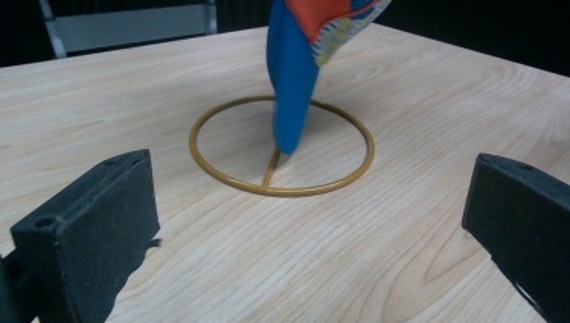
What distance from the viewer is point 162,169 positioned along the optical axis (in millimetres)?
244

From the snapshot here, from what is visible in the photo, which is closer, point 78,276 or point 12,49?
point 78,276

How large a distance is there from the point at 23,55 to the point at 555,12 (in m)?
1.966

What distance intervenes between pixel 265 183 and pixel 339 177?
2.20 inches

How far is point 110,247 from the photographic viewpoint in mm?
71

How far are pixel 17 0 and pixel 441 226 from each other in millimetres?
1755

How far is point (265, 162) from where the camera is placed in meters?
0.259

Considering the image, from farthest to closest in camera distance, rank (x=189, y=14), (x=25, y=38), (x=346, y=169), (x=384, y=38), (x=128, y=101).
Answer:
(x=189, y=14), (x=25, y=38), (x=384, y=38), (x=128, y=101), (x=346, y=169)

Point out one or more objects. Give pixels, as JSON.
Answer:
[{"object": "thin brass ring", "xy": [272, 165]}]

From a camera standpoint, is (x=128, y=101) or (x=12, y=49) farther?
(x=12, y=49)

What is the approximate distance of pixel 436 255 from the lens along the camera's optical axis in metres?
0.195

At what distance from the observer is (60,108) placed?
310mm

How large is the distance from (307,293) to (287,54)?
0.146m

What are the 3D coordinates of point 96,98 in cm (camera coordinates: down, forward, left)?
(-6.5, 33.2, 19.4)

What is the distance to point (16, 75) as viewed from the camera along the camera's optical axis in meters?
0.367

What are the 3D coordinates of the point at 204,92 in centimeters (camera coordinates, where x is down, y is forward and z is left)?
(-7.6, 35.9, 8.8)

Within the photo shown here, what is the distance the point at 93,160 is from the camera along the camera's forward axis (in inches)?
9.75

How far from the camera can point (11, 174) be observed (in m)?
0.229
